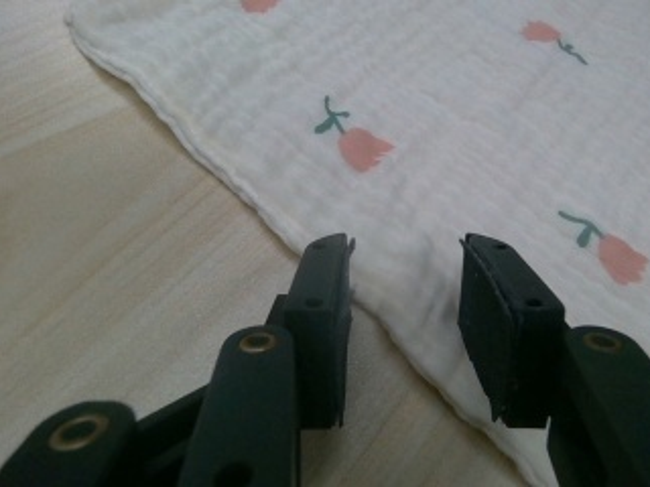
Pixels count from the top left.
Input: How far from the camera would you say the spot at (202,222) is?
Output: ~12.4 centimetres
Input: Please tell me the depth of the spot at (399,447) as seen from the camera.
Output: ~10.1 centimetres
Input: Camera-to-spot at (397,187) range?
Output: ~13.3 centimetres
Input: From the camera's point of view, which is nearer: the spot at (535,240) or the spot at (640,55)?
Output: the spot at (535,240)
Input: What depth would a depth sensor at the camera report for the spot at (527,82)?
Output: ~15.9 centimetres
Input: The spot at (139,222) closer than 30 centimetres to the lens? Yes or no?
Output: yes
